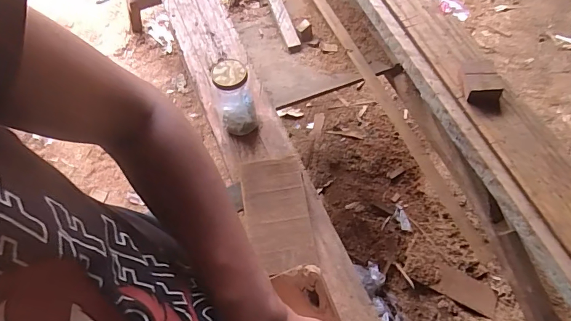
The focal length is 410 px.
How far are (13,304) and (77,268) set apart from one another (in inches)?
1.67

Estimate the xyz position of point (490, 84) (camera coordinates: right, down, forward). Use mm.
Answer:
(418, -155, 808)

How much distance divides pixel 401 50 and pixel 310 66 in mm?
375

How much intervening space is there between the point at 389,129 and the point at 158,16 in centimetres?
115.0

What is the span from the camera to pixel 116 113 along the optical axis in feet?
1.177

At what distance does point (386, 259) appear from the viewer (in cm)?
134.7

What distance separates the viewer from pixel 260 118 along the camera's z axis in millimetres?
855

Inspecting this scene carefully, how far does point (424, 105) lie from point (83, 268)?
1.034 meters

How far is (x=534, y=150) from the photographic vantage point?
0.773m

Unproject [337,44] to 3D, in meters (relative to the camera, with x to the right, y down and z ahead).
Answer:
(0.163, -0.364, 1.253)

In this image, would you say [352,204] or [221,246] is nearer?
[221,246]

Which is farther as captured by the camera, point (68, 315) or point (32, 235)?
point (68, 315)

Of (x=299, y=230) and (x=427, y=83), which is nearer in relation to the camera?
(x=299, y=230)

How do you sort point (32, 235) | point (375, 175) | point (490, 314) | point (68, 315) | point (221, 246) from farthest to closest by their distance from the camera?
point (375, 175) > point (490, 314) > point (221, 246) > point (68, 315) > point (32, 235)

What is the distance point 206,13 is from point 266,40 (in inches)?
13.26

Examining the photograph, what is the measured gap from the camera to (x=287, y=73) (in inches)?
48.28

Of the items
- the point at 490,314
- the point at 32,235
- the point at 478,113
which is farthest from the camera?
the point at 490,314

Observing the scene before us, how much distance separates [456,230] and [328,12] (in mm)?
848

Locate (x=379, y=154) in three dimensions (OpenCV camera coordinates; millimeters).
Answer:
(363, -22, 1541)

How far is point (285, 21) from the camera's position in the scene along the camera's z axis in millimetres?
1305

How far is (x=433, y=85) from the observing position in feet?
2.915

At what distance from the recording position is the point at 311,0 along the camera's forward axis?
133.0cm

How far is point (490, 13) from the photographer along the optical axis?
5.707 feet
